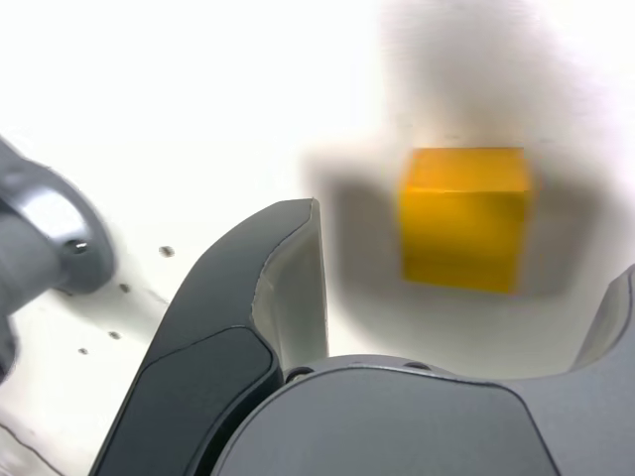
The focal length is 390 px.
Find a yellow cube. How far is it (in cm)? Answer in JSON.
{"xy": [466, 197], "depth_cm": 12.2}
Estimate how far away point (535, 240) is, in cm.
16.2
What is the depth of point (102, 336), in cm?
33.8
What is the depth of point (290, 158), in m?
0.182
